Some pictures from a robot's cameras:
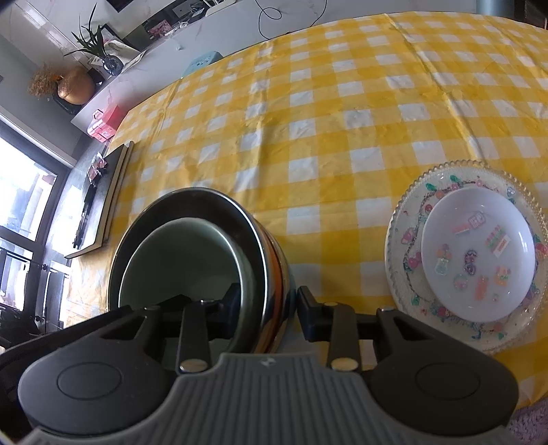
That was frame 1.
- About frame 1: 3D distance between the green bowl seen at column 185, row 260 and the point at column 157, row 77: 1749 mm.
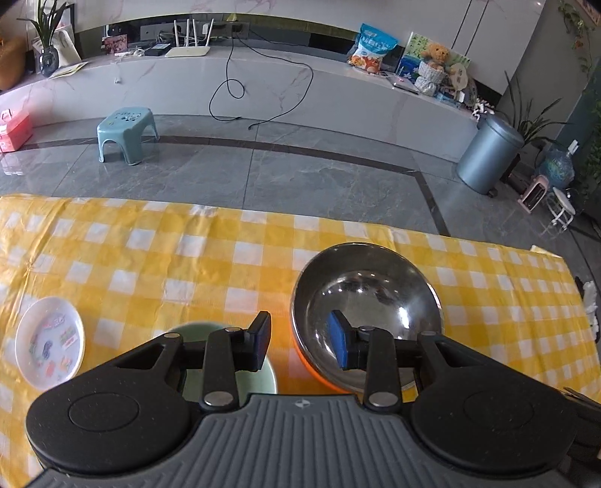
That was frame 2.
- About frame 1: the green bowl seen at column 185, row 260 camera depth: 156 mm.
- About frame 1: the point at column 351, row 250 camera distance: 196 mm.
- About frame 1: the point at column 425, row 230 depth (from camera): 153 mm.
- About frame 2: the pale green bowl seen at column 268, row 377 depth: 177 mm.
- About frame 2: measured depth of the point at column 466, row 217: 1100 mm.
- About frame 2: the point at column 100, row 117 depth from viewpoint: 1047 mm.
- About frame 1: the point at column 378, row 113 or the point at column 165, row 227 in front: The point at column 165, row 227.
